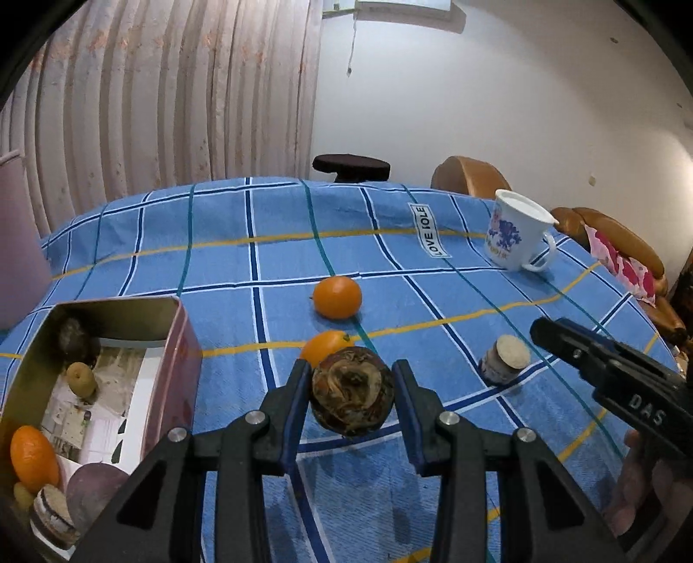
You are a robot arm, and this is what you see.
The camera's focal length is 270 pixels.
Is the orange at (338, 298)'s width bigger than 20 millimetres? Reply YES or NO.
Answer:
YES.
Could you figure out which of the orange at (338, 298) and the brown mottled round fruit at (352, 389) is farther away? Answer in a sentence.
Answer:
Checking the orange at (338, 298) against the brown mottled round fruit at (352, 389), the farther from the camera turns out to be the orange.
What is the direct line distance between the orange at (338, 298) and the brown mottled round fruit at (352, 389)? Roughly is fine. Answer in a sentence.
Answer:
The vector from the orange at (338, 298) to the brown mottled round fruit at (352, 389) has a length of 0.11 metres.
